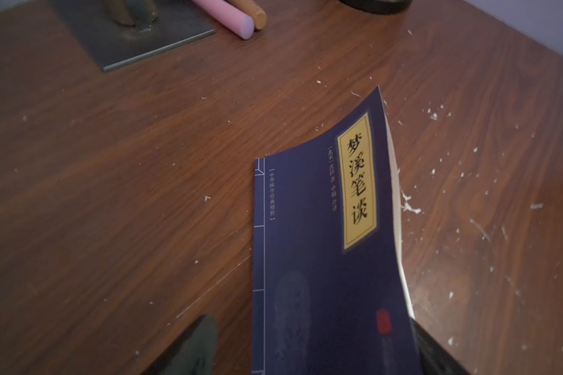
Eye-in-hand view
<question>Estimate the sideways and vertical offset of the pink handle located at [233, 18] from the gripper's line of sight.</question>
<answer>Left by 9.5 cm / up by 14.6 cm.</answer>
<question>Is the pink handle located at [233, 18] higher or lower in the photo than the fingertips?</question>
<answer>Higher.</answer>
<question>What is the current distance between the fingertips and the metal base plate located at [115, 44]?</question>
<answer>Approx. 34.5 cm.</answer>
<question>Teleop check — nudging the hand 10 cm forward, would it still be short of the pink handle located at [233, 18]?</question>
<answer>Yes.</answer>
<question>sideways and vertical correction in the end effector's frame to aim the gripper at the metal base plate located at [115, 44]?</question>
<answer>Left by 22.2 cm / up by 11.5 cm.</answer>
